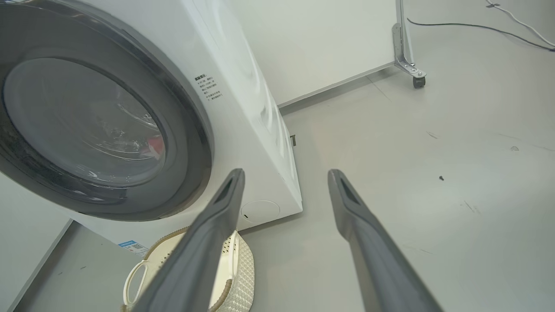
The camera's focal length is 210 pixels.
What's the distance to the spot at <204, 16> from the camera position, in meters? 0.331 m.
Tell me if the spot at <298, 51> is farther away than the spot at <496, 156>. Yep.
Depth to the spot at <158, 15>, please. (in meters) 0.282 m.
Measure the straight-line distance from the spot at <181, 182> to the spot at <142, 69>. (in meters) 0.222 m.
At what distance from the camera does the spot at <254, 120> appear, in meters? 0.419 m.
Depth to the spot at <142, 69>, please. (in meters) 0.297 m.
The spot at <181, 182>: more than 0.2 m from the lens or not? Yep.
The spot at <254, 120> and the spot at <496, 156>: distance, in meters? 0.616 m.
